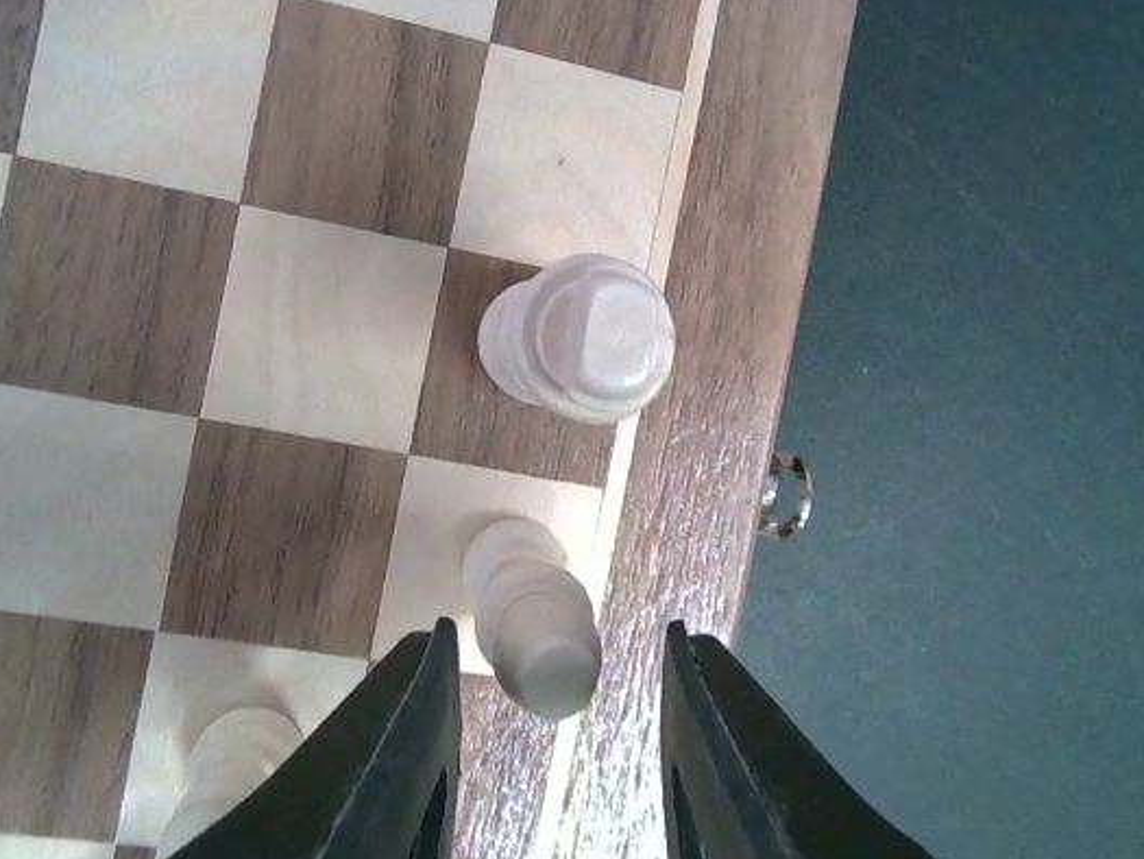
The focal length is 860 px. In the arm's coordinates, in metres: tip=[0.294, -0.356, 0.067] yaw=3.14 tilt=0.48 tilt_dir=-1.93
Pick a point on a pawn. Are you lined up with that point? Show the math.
Pawn: at (534, 615)
Spot straight below the gripper: (564, 678)
Gap right in the picture ≈ -0.004 m
Gap up in the picture ≈ 0.008 m
Picture right, in the arm's axes = (cos(yaw), sin(yaw)) = (cos(3.14), sin(3.14)) = (-1.000, 0.002)
Picture up, in the arm's axes = (-sin(yaw), cos(yaw)) = (-0.002, -1.000)
Move = gap right * picture right + gap up * picture up = -0.004 * (-1.000, 0.002) + 0.008 * (-0.002, -1.000) = (0.004, -0.008) m
Goal = tip + move = (0.294, -0.356) + (0.004, -0.008) = (0.298, -0.364) m
Length of the move = sqrt(0.004^2 + (-0.008)^2) = 0.009 m
Lined up (within 0.02 m)? 0.009 < 0.02, so yes
